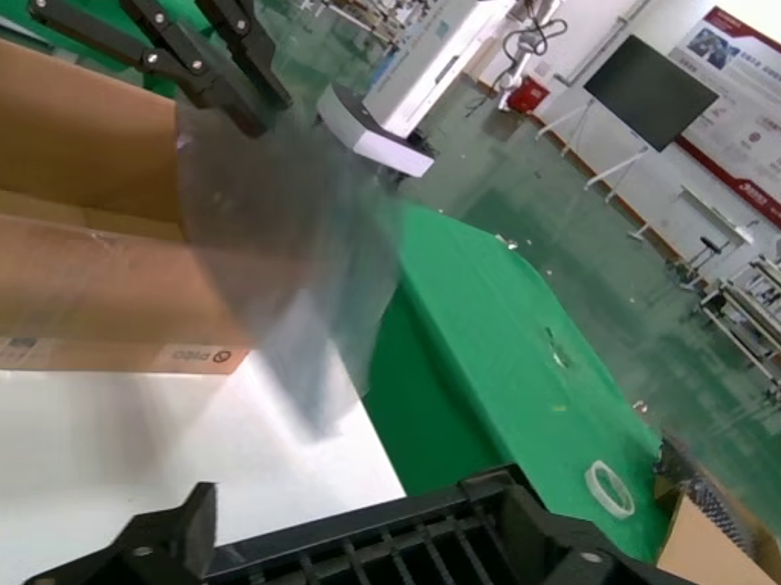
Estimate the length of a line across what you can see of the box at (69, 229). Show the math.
True size ~ 28.1 cm
Edges: (67, 368), (73, 66)
Apparent size = sqrt((73 - 67)**2 + (368 - 66)**2) = 302 px
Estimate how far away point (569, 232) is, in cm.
559.3
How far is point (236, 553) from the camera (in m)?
0.323
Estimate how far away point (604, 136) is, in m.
7.374
